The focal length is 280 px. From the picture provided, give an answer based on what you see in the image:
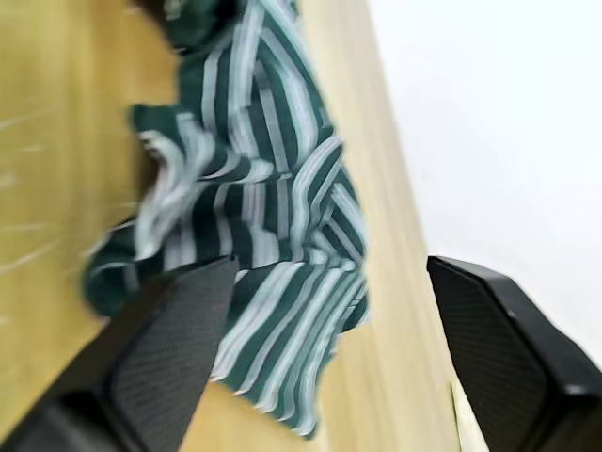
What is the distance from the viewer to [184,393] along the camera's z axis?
6.7 cm

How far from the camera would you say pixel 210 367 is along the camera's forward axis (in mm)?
80

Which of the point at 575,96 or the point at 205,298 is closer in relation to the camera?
the point at 205,298

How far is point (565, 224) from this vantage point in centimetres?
57.8

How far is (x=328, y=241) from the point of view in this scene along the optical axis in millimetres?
267

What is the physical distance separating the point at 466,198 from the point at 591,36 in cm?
38.5

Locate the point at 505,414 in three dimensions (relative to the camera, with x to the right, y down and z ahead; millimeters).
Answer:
(43, 37, 61)

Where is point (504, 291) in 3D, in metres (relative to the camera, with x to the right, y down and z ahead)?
(0.045, 0.011, 0.065)

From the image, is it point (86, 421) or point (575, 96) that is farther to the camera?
point (575, 96)

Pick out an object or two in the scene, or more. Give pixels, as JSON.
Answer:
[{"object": "striped T-shirt", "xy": [254, 206]}]

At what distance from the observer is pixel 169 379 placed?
0.061m

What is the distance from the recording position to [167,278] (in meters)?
0.068

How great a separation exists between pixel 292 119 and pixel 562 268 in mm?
672

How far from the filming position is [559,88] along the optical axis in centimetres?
57.1

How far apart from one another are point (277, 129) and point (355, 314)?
182 mm

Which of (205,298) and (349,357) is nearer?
(205,298)

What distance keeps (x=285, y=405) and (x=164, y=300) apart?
0.561 ft

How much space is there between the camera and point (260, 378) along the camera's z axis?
18.2 centimetres
